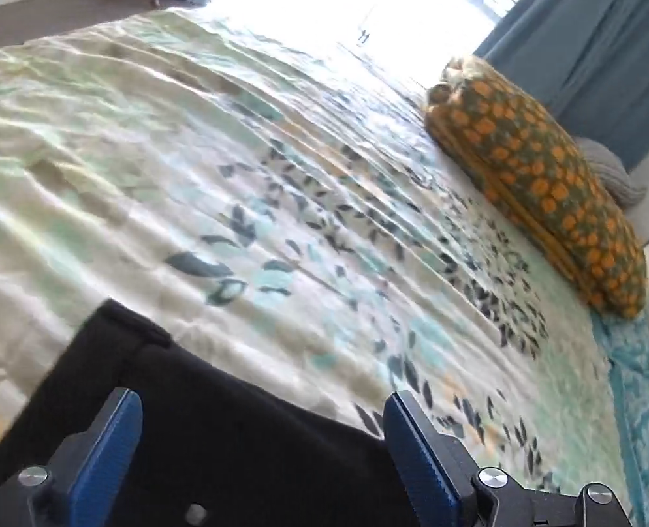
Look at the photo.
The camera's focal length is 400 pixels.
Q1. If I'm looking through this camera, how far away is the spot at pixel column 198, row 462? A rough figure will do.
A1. About 19 cm from the camera.

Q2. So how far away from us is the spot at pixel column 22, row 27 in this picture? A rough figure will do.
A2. It's about 112 cm away.

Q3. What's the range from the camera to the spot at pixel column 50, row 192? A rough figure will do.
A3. 28 cm or so.

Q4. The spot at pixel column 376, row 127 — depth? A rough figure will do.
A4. Depth: 83 cm.

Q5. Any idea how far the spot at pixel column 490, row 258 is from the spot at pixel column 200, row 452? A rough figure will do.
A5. Approximately 74 cm.

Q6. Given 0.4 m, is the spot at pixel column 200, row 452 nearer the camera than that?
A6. yep

